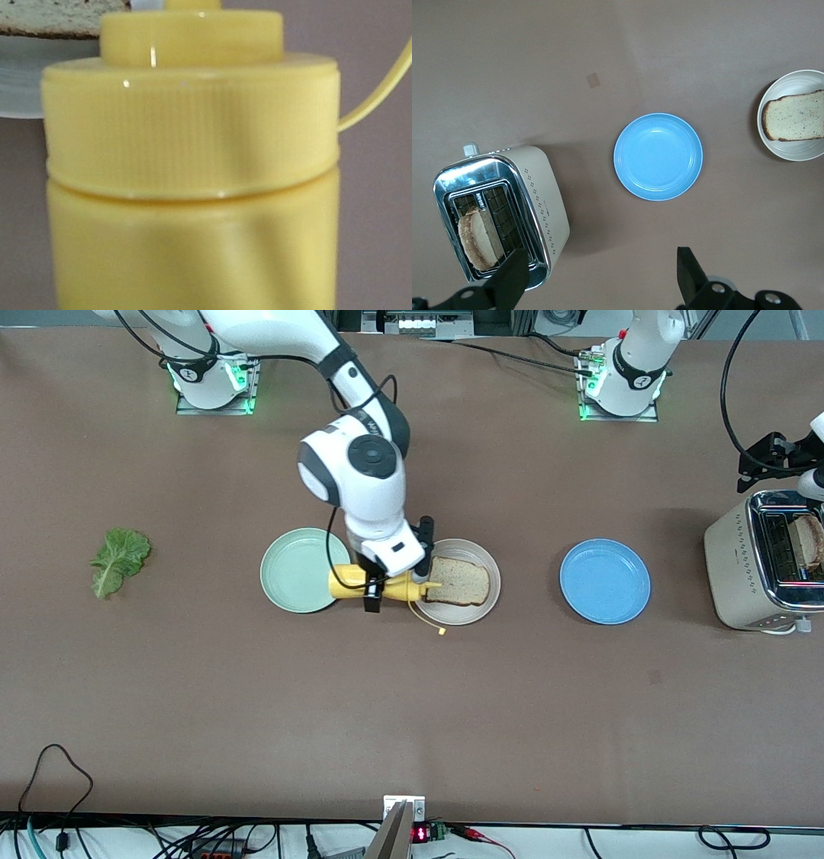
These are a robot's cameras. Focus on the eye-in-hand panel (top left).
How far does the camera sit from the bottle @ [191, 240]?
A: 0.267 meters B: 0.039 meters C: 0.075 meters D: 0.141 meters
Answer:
C: 0.075 meters
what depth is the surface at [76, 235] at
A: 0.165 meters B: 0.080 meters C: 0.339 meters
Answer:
B: 0.080 meters
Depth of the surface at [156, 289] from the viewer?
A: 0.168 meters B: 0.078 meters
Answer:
B: 0.078 meters
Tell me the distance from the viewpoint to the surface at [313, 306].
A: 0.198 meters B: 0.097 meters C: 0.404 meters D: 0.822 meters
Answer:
B: 0.097 meters
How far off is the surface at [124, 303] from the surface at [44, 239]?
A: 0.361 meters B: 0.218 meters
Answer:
B: 0.218 meters
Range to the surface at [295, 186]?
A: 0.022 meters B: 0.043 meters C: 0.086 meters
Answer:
C: 0.086 meters
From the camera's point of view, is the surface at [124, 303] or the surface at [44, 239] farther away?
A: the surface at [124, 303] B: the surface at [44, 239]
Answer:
B: the surface at [44, 239]
